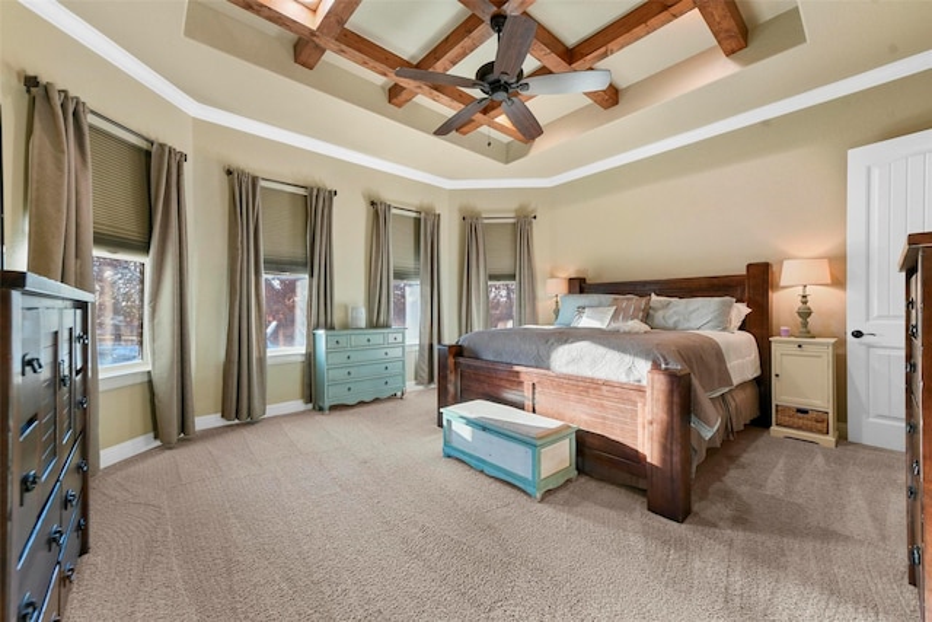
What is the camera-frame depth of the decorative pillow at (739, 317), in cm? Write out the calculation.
Edges: (746, 304), (728, 330)
Actual span parallel to the image plane: about 28.4 cm
Span in the image = sqrt((746 - 728)^2 + (330 - 304)^2) = 32 px
Focal length: about 390 px
Distance from the camera = focal length * actual span / span in the image = 390 * 28.4 / 32 = 346.1 cm
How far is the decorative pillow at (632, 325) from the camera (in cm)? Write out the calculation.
Edges: (607, 327), (650, 327)
Actual span parallel to the image plane: about 37.1 cm
Span in the image = 650 - 607 = 43 px
Distance from the camera = focal length * actual span / span in the image = 390 * 37.1 / 43 = 336.5 cm
